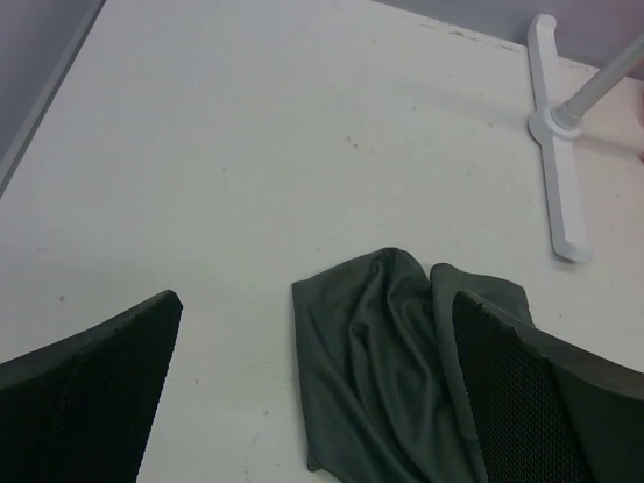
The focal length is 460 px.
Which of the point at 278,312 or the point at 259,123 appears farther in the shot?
the point at 259,123

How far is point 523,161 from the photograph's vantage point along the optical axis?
1.750ft

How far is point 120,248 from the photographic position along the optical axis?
1.319 ft

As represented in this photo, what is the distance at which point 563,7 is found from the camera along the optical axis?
0.605 meters

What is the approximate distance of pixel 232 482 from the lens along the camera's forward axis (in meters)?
0.342

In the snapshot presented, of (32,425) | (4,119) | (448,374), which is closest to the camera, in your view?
(32,425)

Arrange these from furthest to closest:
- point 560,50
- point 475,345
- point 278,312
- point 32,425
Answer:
point 560,50
point 278,312
point 475,345
point 32,425

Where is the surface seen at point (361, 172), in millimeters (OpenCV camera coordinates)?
(42, -73, 483)

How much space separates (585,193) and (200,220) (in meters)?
0.441

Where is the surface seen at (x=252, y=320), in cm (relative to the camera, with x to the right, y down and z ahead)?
(-6.1, 6.9, 39.7)

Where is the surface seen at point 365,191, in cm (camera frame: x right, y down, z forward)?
(4.5, -5.2, 47.4)

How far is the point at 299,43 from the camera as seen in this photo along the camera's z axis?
544 millimetres

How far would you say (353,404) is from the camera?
0.357 meters

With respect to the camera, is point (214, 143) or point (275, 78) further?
point (275, 78)

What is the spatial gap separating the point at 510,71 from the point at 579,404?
2.019 ft

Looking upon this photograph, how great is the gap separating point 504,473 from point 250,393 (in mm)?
296

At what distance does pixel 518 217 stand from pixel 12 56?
1.788 ft

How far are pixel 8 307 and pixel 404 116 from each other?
430mm

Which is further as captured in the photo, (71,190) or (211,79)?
(211,79)

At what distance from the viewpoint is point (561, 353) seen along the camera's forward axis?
89 millimetres

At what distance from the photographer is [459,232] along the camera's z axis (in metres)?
0.475

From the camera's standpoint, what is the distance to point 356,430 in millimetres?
355

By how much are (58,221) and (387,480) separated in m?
0.351
